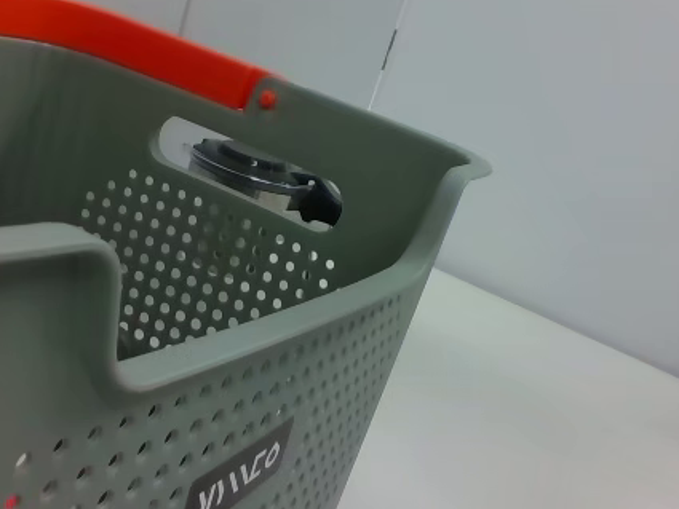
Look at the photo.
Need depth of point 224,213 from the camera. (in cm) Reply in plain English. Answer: Depth: 49 cm.
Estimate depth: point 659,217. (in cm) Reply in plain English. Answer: Estimated at 89 cm.
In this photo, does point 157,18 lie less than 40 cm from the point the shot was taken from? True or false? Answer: false
